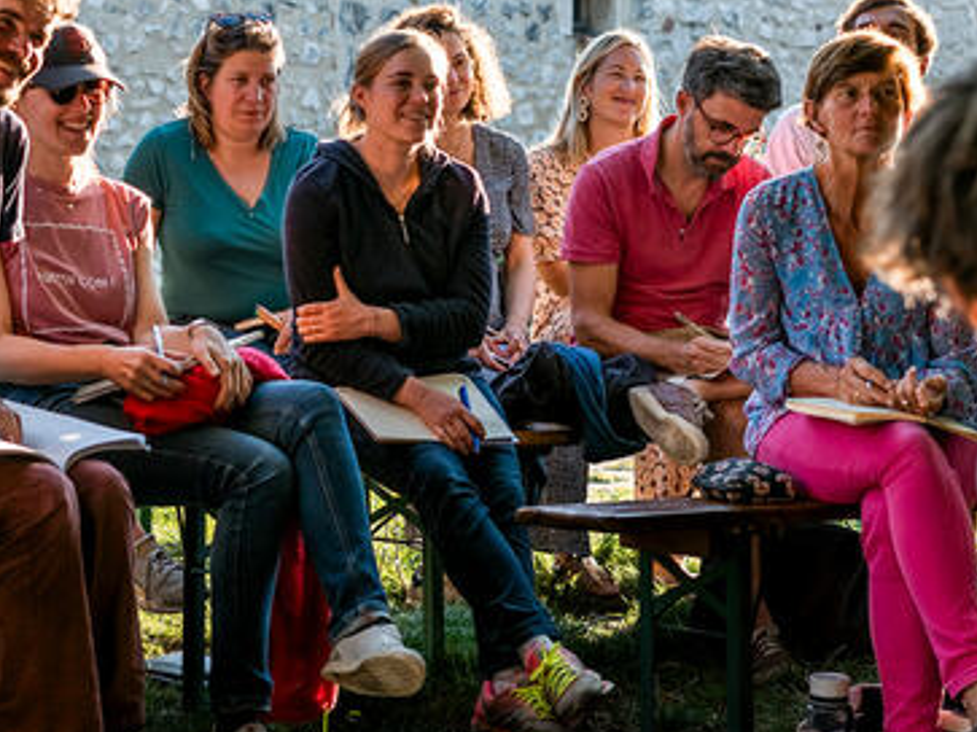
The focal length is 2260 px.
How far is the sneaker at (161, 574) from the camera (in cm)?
690.6
